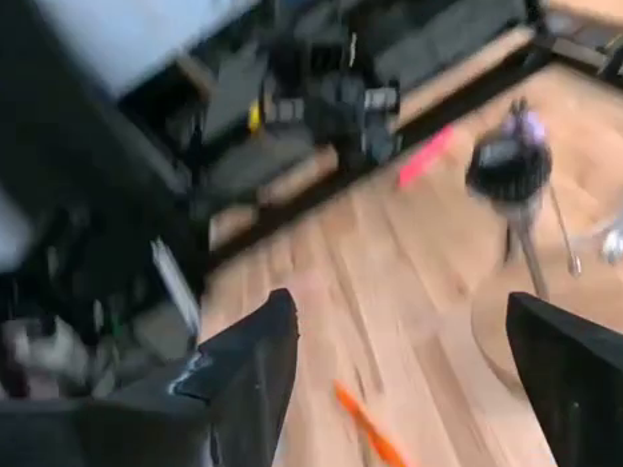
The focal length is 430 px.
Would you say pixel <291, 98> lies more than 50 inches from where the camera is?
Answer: no
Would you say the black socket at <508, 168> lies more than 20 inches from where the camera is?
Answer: no
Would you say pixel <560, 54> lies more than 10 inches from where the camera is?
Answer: yes
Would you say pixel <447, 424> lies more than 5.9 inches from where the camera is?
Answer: yes
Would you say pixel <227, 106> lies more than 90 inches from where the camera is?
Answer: no
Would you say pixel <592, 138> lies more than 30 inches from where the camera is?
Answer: no
